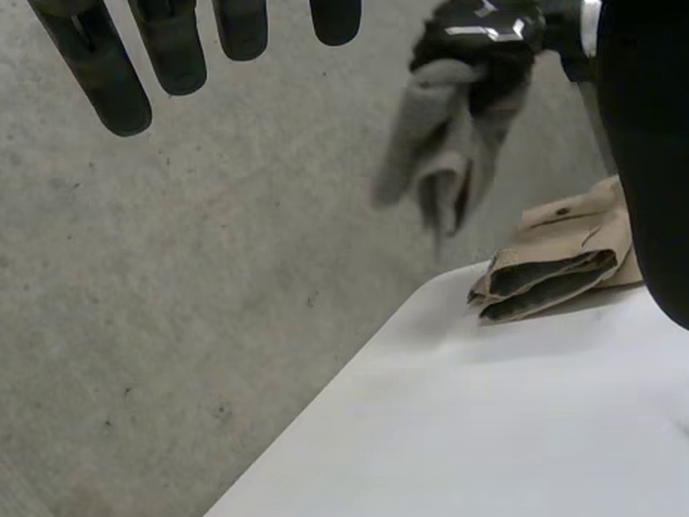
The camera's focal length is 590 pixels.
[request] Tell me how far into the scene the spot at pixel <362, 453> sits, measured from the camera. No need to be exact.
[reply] approx. 59 cm
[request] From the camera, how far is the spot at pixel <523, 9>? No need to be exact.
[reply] approx. 53 cm
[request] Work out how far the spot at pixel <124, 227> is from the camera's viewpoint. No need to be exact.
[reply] approx. 69 cm
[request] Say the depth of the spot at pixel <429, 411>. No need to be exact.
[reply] approx. 58 cm
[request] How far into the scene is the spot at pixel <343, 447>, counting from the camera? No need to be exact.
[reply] approx. 62 cm
